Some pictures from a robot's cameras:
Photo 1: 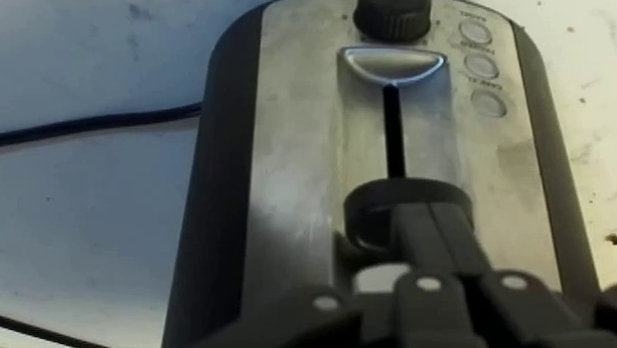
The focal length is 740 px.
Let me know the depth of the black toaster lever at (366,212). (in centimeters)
20.2
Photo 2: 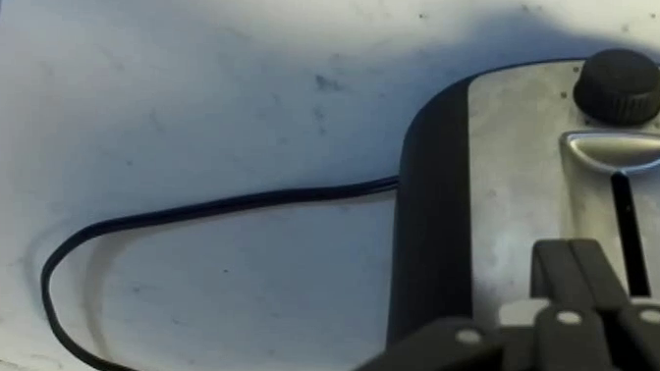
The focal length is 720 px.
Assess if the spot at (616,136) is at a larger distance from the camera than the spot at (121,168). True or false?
false
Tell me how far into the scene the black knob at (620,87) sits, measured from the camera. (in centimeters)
22.0
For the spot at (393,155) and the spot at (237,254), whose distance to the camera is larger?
spot at (237,254)
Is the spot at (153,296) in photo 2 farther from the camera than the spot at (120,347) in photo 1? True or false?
false
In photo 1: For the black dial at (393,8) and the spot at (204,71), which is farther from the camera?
spot at (204,71)
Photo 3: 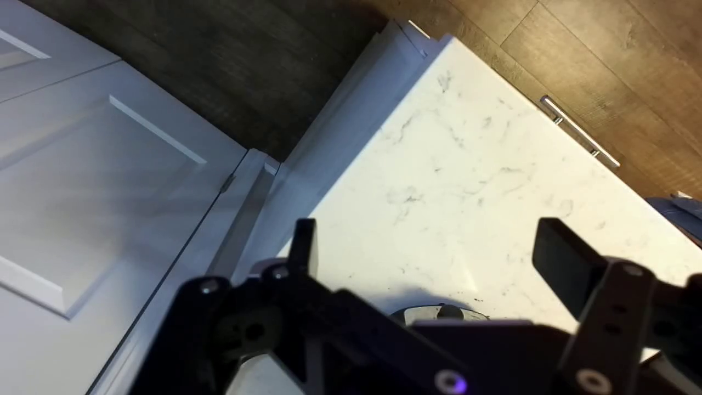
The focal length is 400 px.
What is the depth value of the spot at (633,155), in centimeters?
140.3
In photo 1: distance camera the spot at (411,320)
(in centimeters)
11.4
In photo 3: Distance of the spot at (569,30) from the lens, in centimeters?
122.5
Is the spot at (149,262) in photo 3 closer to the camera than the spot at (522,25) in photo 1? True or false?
false
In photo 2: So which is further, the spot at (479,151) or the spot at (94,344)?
spot at (94,344)
